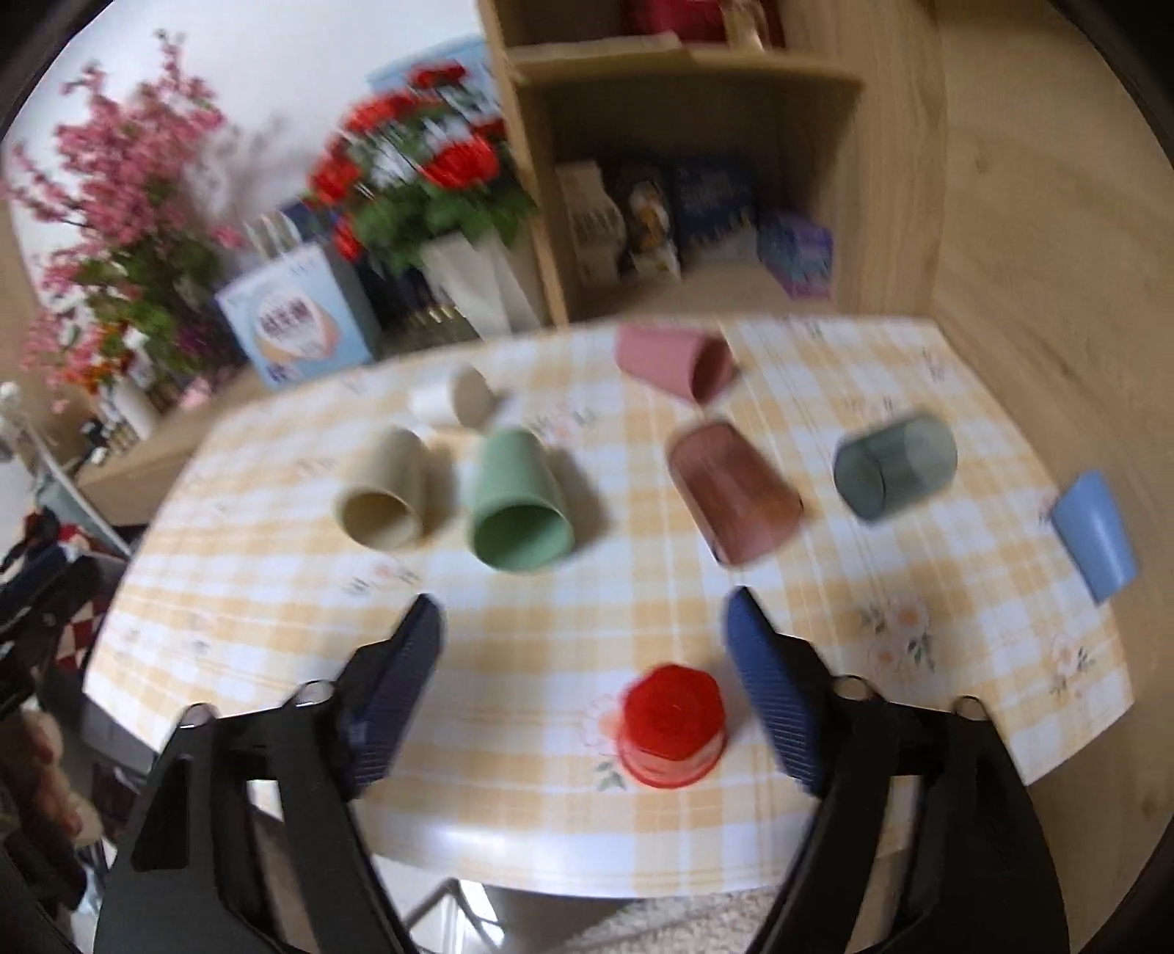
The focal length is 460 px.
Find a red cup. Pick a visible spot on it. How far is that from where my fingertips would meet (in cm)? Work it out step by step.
Where the fingertips would meet: at (583, 613), depth ≈ 12.9 cm
Red cup: at (687, 362), depth ≈ 38.6 cm
Ahead = object depth − fingertip depth = 38.6 − 12.9 = 25.7 cm
Right of the fingertips ≈ 9.4 cm
Down from the fingertips ≈ -14.7 cm
Distance = √(ahead² + right² + down²) = √(25.7² + 9.4² + (-14.7)²) = 31.1 cm
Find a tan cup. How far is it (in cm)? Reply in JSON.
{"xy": [368, 485], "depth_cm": 32.9}
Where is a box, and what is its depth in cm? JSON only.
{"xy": [299, 312], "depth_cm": 63.6}
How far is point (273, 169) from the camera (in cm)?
64.5
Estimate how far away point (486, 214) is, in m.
0.42
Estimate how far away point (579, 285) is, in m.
0.70
